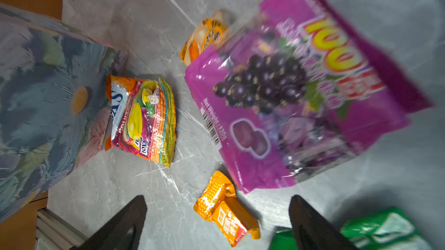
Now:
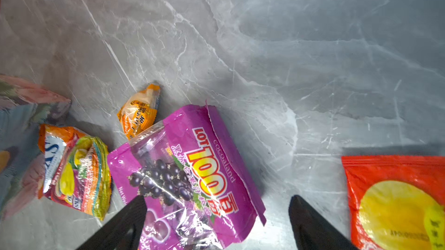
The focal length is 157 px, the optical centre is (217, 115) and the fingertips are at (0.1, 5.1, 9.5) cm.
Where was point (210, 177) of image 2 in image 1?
[340, 49]
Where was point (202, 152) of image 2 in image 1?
[323, 21]
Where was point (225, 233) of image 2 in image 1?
[370, 125]
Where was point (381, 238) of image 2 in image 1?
out of view
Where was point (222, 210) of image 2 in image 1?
[367, 87]
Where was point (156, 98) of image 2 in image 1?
[226, 20]
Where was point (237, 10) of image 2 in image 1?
out of view
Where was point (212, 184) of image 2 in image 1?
[346, 57]
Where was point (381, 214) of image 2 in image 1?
out of view
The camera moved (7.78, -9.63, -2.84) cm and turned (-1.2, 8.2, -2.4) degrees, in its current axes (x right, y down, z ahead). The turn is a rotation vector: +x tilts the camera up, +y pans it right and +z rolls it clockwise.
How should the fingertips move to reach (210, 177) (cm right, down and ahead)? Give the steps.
In image 1: (340, 49)
Lens distortion: small
With the camera's turn undone = (340, 49) rotated by (1.2, -8.2, 2.4) degrees = (310, 56)
Parallax in y = 56 - 177 = -121 px
Pixels from centre = 56 - 115 = -59 px
Depth = (focal length · move down - pixels from centre · move ahead) / parallax = (157 · (-9.63) - (-59) · (-2.84)) / (-121) = (-1511.91 - 167.56) / (-121) = -1679.47 / (-121) = 13.9 cm
Right of the camera ≈ -0.7 cm
Down from the camera ≈ 5.2 cm
From the fingertips = (right, down, depth) - fingertips = (-0.7, 5.2, 13.9) - (0.1, 5.1, 9.5) = (-0.8, 0.1, 4.4) cm
Between the fingers? no
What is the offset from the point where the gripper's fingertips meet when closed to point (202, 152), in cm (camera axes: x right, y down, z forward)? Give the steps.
In image 1: (323, 21)
Lens distortion: small
With the camera's turn undone = (323, 21) rotated by (1.2, -8.2, 2.4) degrees = (298, 28)
Parallax in y = 28 - 152 = -124 px
Pixels from centre = 28 - 115 = -87 px
Depth = (focal length · move down - pixels from centre · move ahead) / parallax = (157 · (-9.63) - (-87) · (-2.84)) / (-124) = (-1511.91 - 247.08) / (-124) = -1758.99 / (-124) = 14.2 cm
Right of the camera ≈ -1.4 cm
Down from the camera ≈ 3.2 cm
From the fingertips = (right, down, depth) - fingertips = (-1.4, 3.2, 14.2) - (0.1, 5.1, 9.5) = (-1.5, -1.9, 4.7) cm
Between the fingers? no
